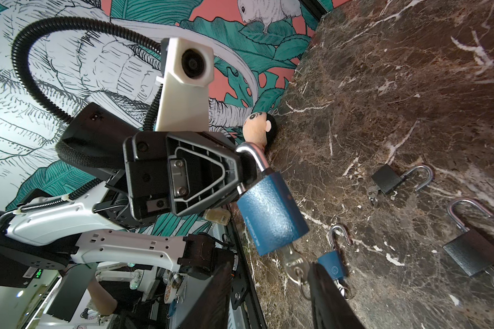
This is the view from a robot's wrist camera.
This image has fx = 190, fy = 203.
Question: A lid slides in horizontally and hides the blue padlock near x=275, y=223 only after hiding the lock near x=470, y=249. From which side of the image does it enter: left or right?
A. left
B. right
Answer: B. right

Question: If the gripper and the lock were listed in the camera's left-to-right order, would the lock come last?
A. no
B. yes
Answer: B. yes

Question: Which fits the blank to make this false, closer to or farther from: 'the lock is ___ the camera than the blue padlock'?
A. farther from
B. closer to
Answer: B. closer to

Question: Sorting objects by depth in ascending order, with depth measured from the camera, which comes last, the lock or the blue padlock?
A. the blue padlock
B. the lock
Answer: B. the lock

